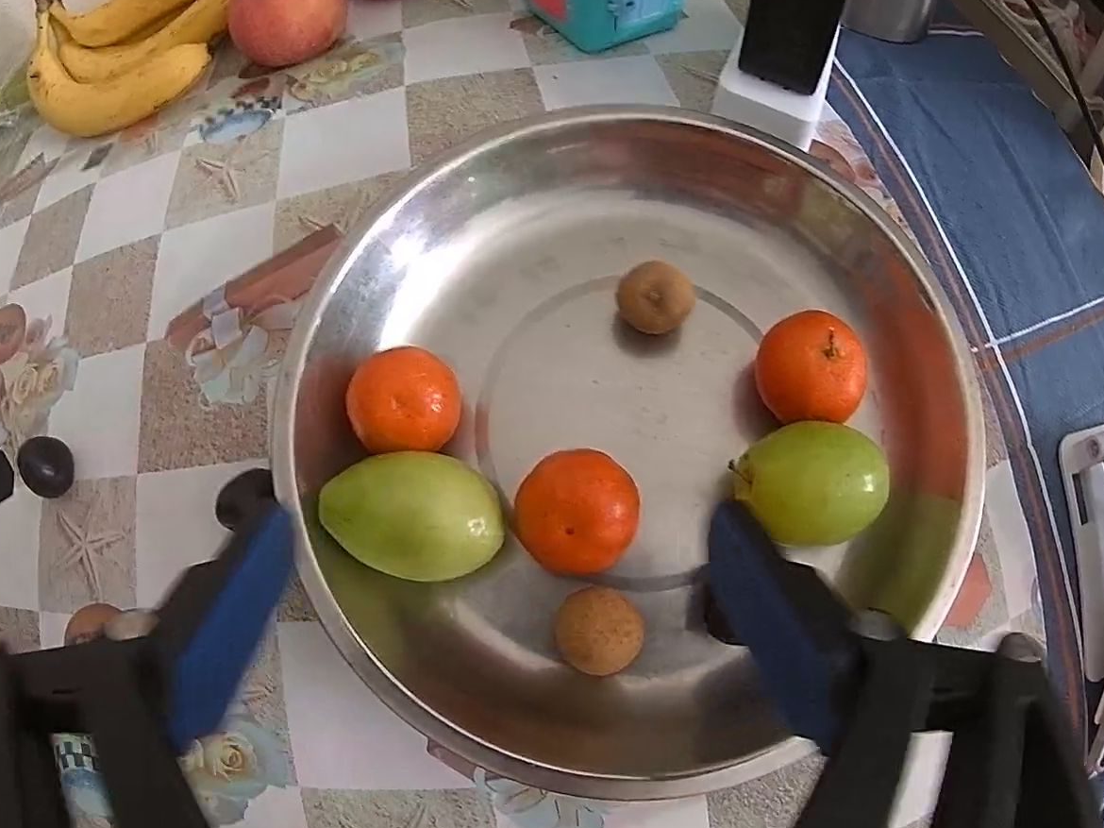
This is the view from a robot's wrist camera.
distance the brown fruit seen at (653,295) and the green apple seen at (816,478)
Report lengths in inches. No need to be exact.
3 in
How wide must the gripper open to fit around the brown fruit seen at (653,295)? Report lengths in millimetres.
25 mm
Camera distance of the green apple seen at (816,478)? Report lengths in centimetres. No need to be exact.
14 cm
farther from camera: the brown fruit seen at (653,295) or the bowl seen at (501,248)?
The bowl
